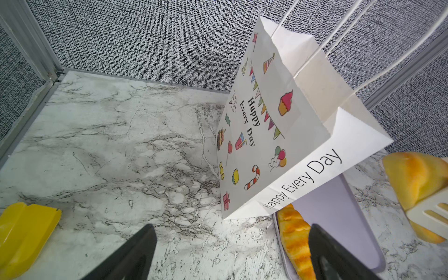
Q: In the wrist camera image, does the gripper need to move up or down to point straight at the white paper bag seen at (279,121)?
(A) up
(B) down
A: (A)
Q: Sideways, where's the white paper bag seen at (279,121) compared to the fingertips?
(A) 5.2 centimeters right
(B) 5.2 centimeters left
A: (A)
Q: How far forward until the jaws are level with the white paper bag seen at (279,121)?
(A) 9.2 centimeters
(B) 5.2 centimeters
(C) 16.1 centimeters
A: (A)
